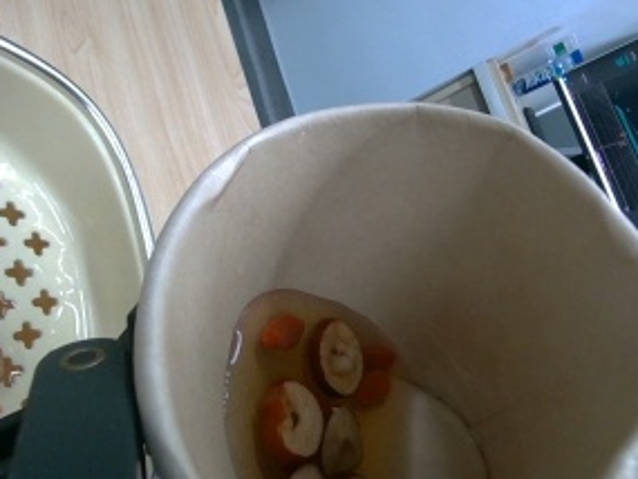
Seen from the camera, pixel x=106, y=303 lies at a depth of 0.16 m.
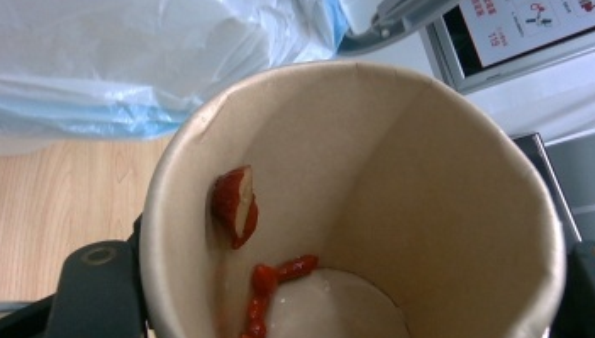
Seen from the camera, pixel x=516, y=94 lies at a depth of 1.27 m.
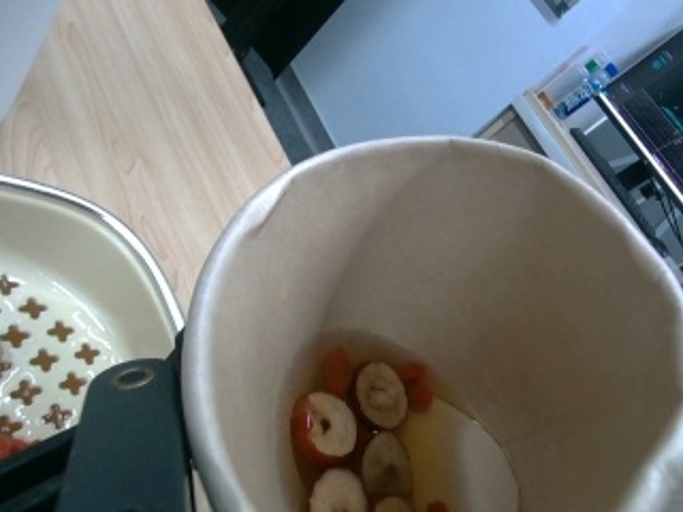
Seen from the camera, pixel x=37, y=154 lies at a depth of 0.31 m.
